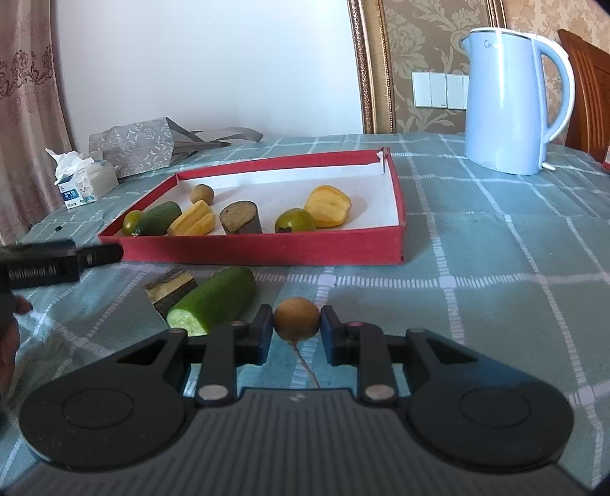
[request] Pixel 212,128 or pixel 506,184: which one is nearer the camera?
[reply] Pretty sure it's pixel 506,184.
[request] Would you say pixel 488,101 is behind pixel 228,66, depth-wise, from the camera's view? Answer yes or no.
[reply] no
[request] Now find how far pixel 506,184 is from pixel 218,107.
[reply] Looks like 79.3 cm.
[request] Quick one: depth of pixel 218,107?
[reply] Depth: 79.3 cm.
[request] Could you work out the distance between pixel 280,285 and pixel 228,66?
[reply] Roughly 77.2 cm in a straight line.
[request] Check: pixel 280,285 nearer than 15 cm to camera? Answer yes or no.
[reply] no
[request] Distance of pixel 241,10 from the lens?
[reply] It's roughly 61.0 cm from the lens.
